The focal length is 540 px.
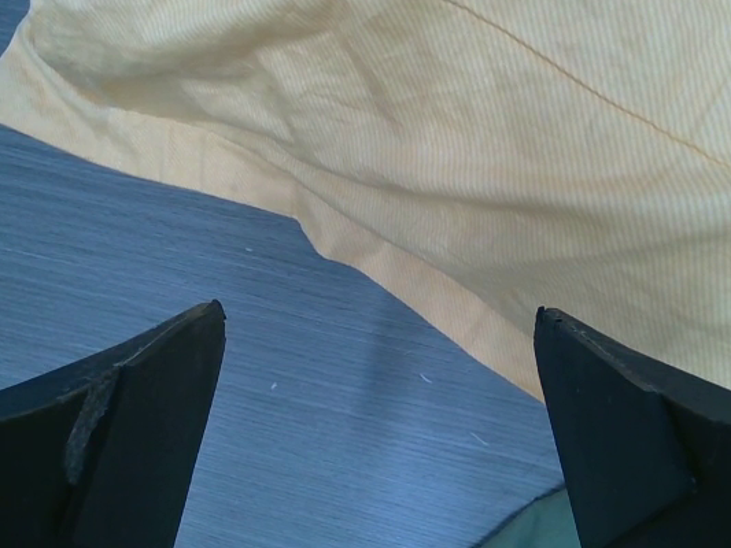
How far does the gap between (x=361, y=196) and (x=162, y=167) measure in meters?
0.167

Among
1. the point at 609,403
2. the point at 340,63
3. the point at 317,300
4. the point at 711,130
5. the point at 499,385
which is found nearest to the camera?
the point at 609,403

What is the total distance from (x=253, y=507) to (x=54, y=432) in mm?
284

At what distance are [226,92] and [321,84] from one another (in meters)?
0.067

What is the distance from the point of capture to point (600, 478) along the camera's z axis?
104mm

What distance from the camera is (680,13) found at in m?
0.177

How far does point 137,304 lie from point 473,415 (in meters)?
0.231

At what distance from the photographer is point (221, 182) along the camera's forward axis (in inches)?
14.36

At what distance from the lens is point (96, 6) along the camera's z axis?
239mm

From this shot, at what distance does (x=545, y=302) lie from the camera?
0.258 meters

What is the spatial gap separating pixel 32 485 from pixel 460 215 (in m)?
0.203

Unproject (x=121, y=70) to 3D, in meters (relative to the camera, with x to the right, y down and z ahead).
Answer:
(-0.121, -0.101, 0.266)

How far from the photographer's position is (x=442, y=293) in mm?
333

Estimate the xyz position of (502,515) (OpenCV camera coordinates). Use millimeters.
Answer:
(80, 141, 313)

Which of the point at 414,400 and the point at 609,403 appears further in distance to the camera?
the point at 414,400

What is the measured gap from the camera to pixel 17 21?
0.419m

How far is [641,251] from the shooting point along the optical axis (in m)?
0.205

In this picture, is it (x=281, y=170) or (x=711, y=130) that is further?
(x=281, y=170)

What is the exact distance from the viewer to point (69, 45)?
0.864ft

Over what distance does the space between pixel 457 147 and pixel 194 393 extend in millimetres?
150

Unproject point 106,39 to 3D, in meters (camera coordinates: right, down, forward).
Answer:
(-0.121, -0.110, 0.249)

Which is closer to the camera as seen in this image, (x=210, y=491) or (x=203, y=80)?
(x=203, y=80)

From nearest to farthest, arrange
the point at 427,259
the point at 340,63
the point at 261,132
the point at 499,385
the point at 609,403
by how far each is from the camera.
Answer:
the point at 609,403 < the point at 340,63 < the point at 427,259 < the point at 261,132 < the point at 499,385
